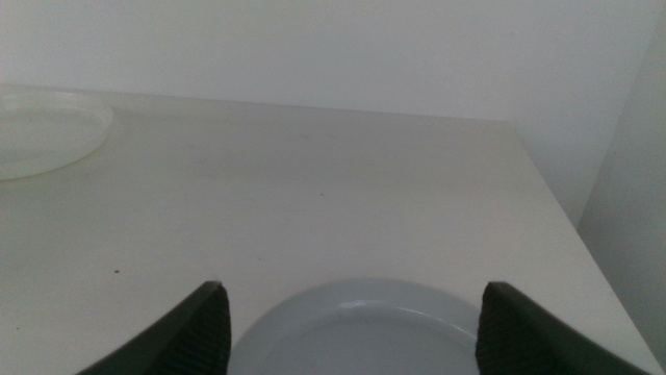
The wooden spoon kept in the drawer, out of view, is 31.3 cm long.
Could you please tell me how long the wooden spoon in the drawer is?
The wooden spoon is 31.3 cm long.
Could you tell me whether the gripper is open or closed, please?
It is open.
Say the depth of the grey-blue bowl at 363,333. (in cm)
approx. 29.9 cm
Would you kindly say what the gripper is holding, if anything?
Nothing, as far as can be seen.
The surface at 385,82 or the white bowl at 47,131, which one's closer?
the white bowl at 47,131
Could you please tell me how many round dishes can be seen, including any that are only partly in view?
There are two round dishes in view.
